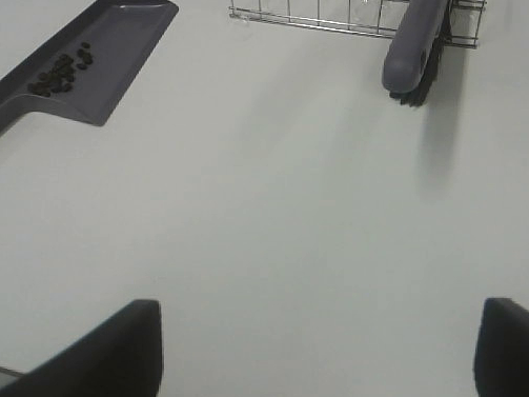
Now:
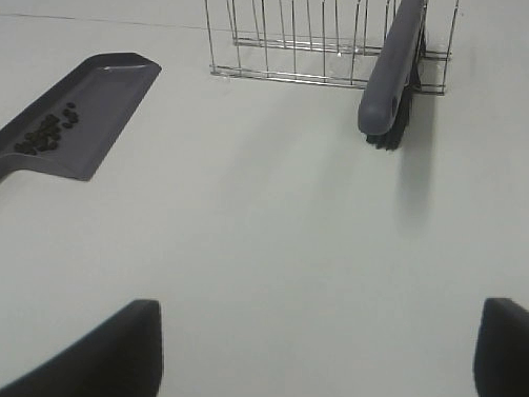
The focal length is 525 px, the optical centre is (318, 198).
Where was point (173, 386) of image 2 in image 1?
[182, 341]
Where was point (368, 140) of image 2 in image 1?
[392, 96]
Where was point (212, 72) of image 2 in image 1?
[231, 14]
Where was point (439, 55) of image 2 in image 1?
[473, 4]
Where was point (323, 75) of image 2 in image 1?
[348, 22]
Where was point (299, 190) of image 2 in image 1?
[317, 145]
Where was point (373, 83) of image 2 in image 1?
[402, 35]
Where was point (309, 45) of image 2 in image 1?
out of view
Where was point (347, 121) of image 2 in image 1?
[371, 75]
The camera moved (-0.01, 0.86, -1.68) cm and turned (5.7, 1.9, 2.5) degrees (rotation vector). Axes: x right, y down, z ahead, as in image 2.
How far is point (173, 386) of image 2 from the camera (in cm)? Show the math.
Match in image 1: (182, 341)
Lens distortion: small
With the camera's turn undone = (182, 341) rotated by (-5.7, -1.9, -2.5) degrees = (166, 407)
Disparity in y = 407 − 386 = 21 px
Pixels from centre = 407 − 198 = 209 px
Depth = (focal length × move down − pixels from centre × move ahead) / disparity = (525 × 0.86 − 209 × (-1.68)) / 21 = (451.5 − (-351.12)) / 21 = 802.62 / 21 = 38.2 cm
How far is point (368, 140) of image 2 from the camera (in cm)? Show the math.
Match in image 1: (392, 96)
Lens distortion: small
With the camera's turn undone = (392, 96) rotated by (-5.7, -1.9, -2.5) degrees = (370, 147)
Disparity in y = 147 − 140 = 7 px, too small to triangulate
Depth ≈ 56.9 cm
